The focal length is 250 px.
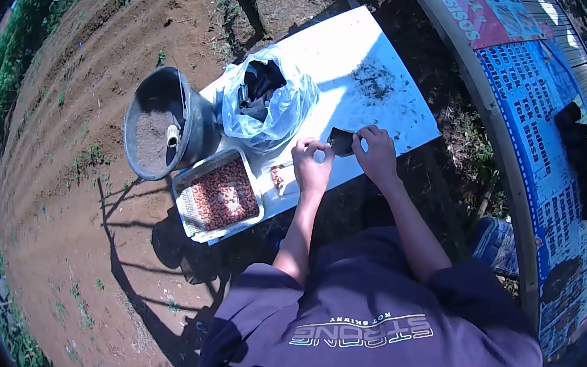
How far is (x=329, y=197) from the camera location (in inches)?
48.61

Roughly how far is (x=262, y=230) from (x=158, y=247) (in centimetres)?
71.1

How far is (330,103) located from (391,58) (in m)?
0.226

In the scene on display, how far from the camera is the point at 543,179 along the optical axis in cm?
44.3

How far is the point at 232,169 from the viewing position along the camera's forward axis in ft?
2.363

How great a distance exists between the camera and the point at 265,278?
1.181 ft

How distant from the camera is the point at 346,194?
1.269m

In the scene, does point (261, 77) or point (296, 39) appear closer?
point (261, 77)

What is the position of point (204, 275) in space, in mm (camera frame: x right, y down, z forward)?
(-555, 548, 1346)

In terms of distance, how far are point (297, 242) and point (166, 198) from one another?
1.214 metres

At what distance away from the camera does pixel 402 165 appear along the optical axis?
1225 mm

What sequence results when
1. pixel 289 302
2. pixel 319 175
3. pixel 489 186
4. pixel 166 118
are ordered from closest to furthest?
1. pixel 289 302
2. pixel 319 175
3. pixel 166 118
4. pixel 489 186

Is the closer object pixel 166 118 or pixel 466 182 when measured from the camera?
pixel 166 118

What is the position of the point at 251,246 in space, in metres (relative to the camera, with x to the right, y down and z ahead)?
(-0.251, 0.360, 1.376)

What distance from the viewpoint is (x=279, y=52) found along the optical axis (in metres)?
0.685

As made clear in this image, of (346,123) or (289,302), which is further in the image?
(346,123)

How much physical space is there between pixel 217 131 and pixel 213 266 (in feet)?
3.029

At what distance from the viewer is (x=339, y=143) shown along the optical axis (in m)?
0.522

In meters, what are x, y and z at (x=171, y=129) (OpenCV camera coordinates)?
(-0.301, -0.124, 0.534)

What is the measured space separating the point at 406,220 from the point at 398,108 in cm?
34.9

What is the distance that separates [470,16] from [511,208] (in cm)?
62.6

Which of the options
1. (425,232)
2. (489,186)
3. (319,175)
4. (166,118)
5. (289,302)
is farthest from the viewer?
(489,186)

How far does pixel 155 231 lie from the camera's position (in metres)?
1.380
